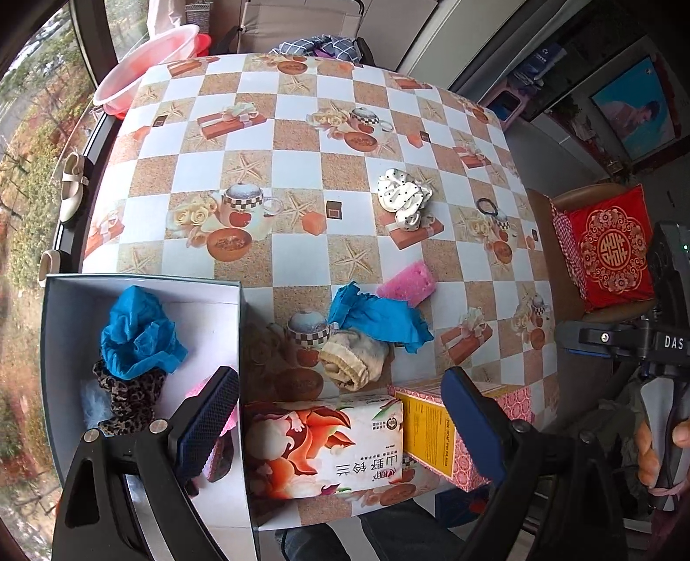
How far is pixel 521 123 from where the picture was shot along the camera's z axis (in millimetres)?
1633

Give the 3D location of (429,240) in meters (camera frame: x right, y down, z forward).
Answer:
(0.119, -0.057, 0.364)

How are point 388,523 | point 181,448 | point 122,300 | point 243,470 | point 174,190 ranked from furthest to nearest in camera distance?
point 388,523
point 174,190
point 122,300
point 243,470
point 181,448

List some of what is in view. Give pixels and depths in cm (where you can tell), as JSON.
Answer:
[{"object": "red cushion", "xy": [609, 247]}, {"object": "blue cloth", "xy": [136, 335], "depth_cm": 18.8}, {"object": "glossy checked tablecloth", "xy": [294, 181], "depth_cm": 32.3}, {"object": "grey box", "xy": [143, 282], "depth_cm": 17.5}, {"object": "blue scrunchie", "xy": [381, 315], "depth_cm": 26.7}, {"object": "tissue pack", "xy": [324, 444], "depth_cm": 20.3}]

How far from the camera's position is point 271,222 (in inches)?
11.92

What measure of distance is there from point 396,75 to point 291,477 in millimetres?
655

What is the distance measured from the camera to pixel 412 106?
0.43 m

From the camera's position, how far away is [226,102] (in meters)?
0.32

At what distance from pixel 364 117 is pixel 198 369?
1.412 feet

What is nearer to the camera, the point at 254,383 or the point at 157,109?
the point at 254,383

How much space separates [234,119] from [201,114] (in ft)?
0.18

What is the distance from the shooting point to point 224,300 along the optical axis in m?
0.25

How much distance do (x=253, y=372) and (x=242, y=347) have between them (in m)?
0.03

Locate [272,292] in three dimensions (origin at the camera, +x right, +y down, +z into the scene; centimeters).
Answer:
(-7.9, 1.2, 28.6)

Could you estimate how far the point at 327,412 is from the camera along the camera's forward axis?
0.716 feet

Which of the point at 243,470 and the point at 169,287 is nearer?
the point at 243,470

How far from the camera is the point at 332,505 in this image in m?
0.24

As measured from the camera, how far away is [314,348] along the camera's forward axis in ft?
0.94
